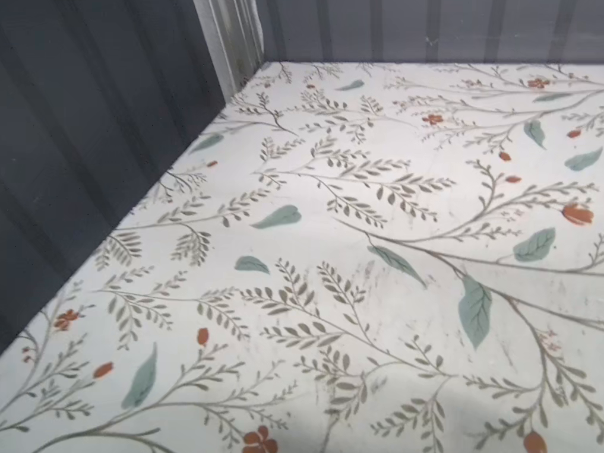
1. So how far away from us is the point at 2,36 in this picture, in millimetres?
277 millimetres
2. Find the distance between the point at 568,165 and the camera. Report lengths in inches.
9.6 inches
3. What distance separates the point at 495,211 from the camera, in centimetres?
22.8 centimetres
